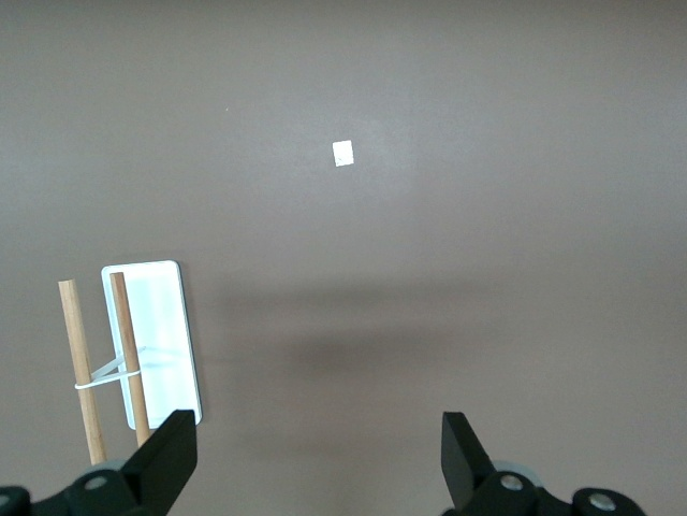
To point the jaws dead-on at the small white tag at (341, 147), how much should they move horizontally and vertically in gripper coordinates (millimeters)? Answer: right 3 mm / up 177 mm
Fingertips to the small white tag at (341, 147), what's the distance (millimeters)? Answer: about 432 mm
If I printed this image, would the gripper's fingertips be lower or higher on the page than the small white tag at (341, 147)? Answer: lower
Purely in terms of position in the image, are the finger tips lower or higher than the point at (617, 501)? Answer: higher
